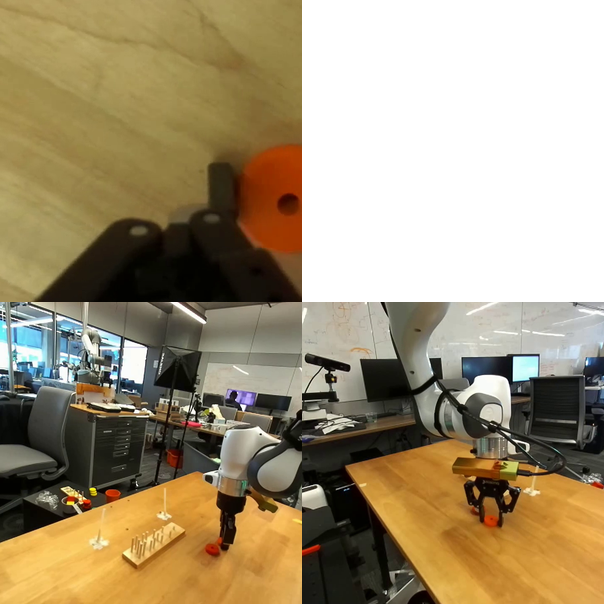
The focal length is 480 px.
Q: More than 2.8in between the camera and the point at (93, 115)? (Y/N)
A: Y
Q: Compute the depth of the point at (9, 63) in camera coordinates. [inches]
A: roughly 6.6in
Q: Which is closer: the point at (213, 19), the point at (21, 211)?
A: the point at (213, 19)
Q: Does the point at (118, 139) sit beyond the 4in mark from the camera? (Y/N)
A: Y
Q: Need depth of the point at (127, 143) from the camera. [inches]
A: roughly 6.7in
